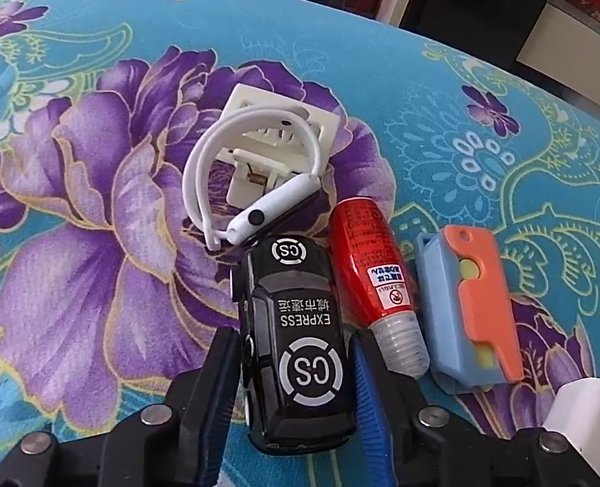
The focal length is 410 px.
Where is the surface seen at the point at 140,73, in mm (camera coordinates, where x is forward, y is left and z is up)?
(204, 90, 96)

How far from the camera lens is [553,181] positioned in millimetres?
224

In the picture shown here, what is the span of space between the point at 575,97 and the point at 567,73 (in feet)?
0.625

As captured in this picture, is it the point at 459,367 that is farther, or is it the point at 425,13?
the point at 425,13

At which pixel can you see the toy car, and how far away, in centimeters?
(298, 348), 10.9 centimeters

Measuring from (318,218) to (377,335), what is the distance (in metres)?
0.061

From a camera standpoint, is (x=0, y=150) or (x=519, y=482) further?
(x=0, y=150)

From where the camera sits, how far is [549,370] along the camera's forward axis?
0.160m

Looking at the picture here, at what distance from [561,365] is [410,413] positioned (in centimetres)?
13.3

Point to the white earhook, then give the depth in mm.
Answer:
[242,189], 165 mm

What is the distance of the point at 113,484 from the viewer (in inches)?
2.21

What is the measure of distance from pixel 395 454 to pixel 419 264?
10.2 cm

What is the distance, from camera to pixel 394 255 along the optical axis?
155 millimetres

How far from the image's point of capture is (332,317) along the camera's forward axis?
119mm

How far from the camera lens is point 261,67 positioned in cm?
22.5

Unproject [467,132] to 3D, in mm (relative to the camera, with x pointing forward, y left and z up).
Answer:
(226, -102, 66)

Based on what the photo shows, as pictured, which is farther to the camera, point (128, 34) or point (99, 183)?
point (128, 34)

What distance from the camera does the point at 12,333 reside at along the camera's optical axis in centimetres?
12.1

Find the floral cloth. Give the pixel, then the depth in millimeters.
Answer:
(17, 229), 140 millimeters

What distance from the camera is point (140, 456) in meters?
0.064
